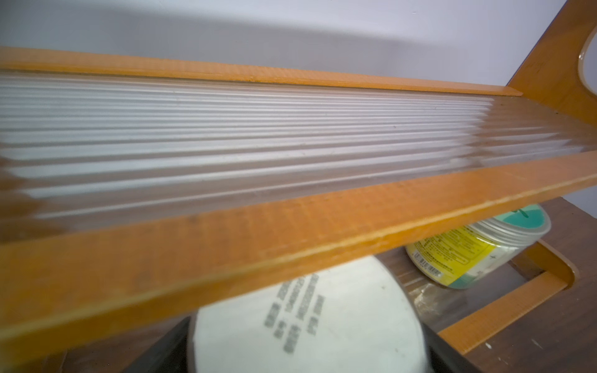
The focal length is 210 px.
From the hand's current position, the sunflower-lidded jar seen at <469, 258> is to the right.
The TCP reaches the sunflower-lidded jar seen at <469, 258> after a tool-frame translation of 6.1 inches right, 1.6 inches down and 3.3 inches forward.
